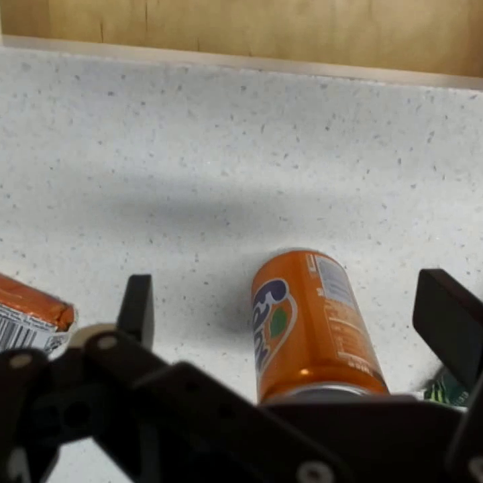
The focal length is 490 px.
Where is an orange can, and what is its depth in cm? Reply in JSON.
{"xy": [314, 356], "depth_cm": 20.9}
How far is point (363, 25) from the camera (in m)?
0.360
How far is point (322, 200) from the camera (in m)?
0.265
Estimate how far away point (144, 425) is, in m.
0.096
